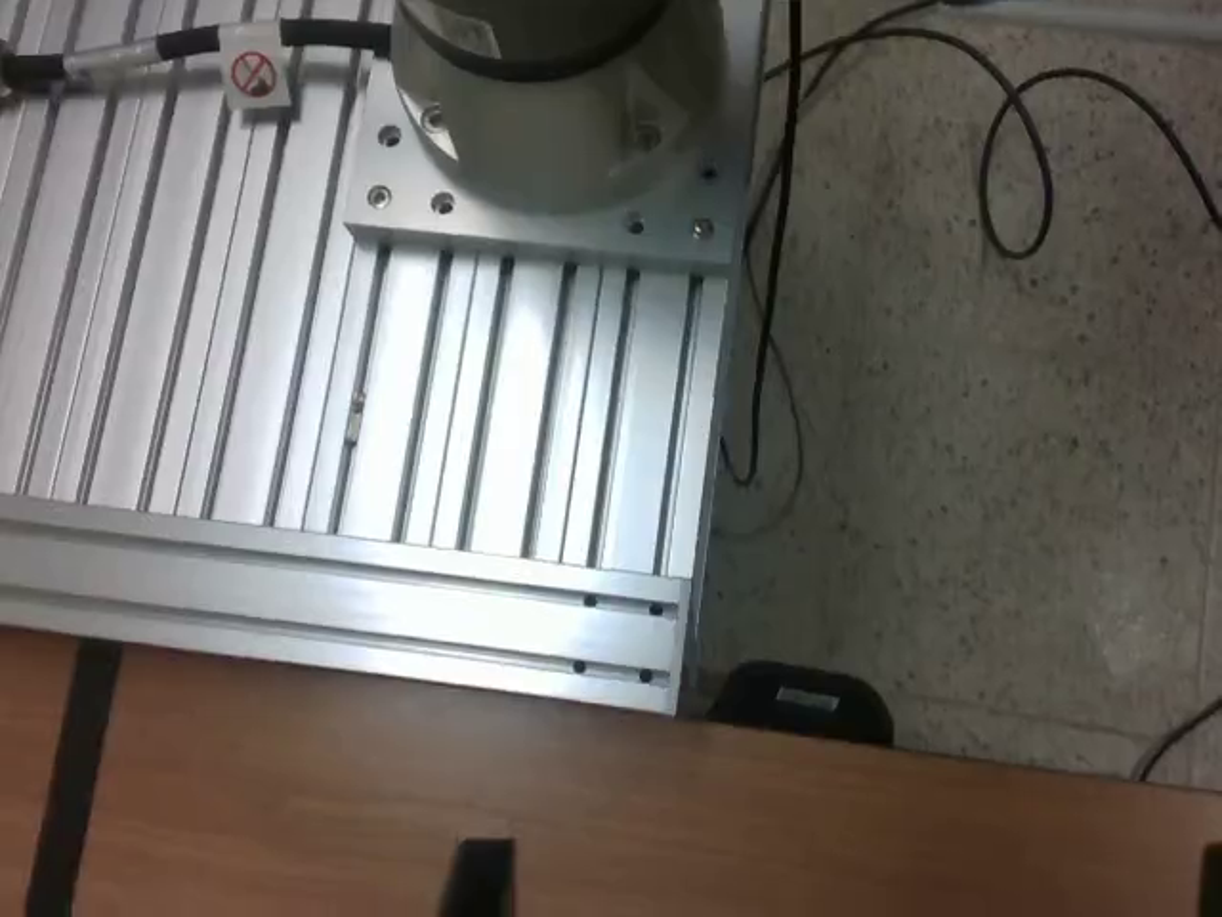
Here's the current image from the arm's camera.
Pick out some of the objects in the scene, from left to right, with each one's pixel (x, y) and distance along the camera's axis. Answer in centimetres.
1. black cable: [39, 67]; 59.1 cm
2. black plastic object: [783, 698]; 86.2 cm
3. black cable: [789, 505]; 132.9 cm
4. black cable: [1144, 767]; 124.3 cm

